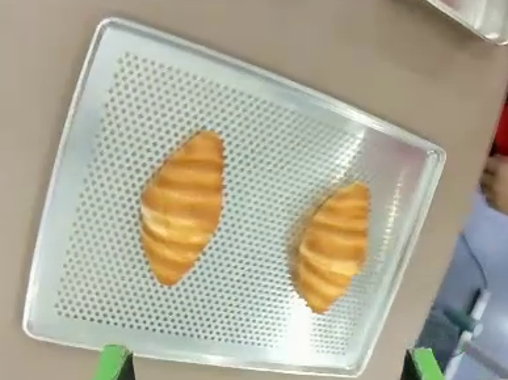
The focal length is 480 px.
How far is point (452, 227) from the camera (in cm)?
59.0
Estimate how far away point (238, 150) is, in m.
0.456
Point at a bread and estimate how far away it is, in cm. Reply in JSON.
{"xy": [184, 194], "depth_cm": 40.5}
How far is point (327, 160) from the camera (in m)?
0.495
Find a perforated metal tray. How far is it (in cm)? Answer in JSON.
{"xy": [152, 88], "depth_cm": 41.1}
